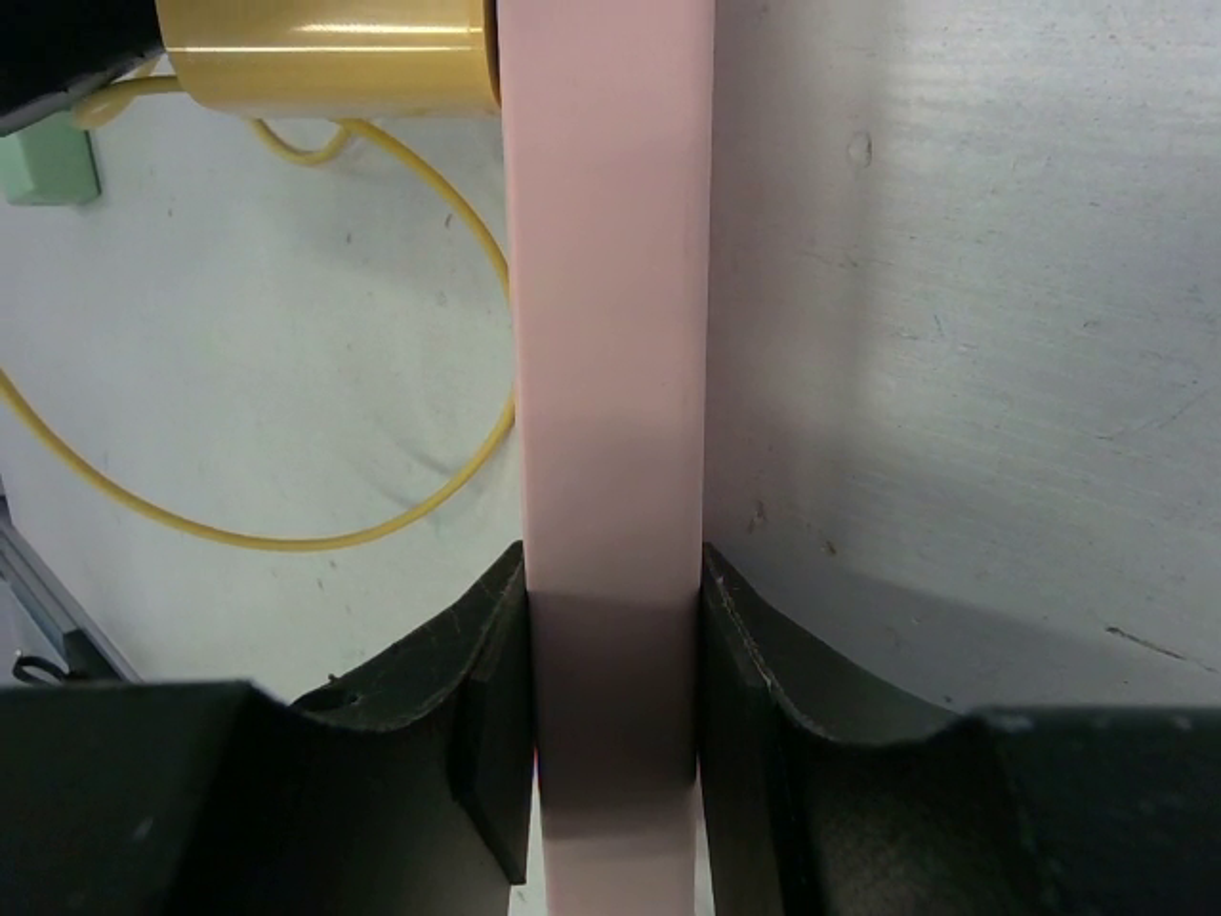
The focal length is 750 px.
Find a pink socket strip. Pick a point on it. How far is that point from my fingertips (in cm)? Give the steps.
Where the fingertips would meet: at (618, 560), depth ≈ 14.9 cm
Pink socket strip: at (603, 77), depth ≈ 9.0 cm
Ahead = object depth - fingertip depth = 9.0 - 14.9 = -5.9 cm
Right of the fingertips ≈ -0.1 cm
Down from the fingertips ≈ -6.5 cm
Total distance = √(ahead² + right² + down²) = √((-5.9)² + (-0.1)² + (-6.5)²) = 8.8 cm
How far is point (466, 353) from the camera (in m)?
0.18
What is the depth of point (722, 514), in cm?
14.1
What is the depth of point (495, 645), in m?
0.09
